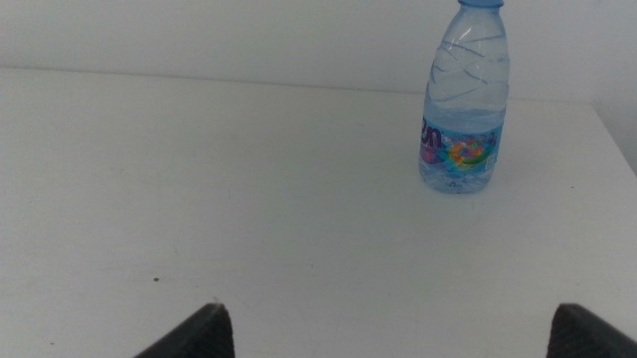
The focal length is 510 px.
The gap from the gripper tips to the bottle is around 30.2 centimeters.
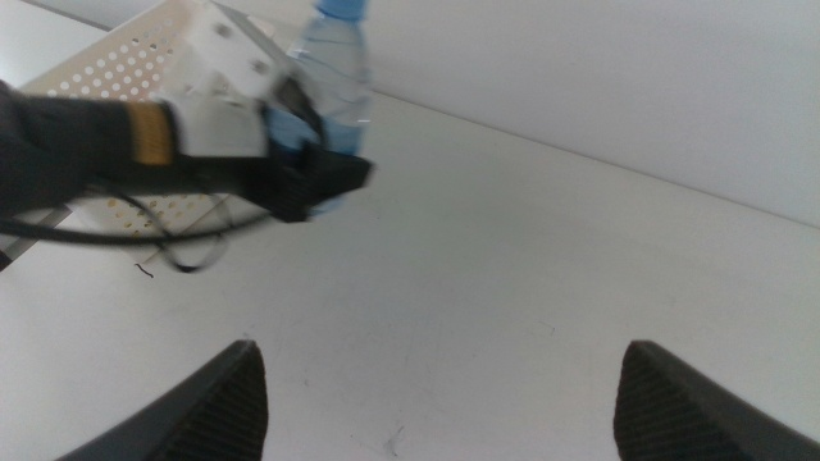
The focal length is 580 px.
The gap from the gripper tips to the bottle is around 27.5 centimeters.
